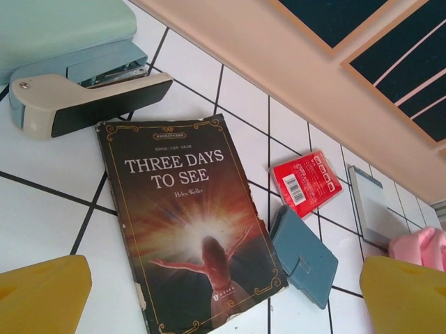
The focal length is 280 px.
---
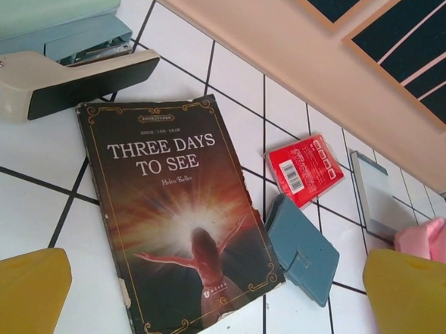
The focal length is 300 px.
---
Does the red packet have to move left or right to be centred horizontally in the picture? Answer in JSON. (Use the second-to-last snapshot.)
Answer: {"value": "left"}
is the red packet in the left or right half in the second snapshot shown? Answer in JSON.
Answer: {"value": "right"}
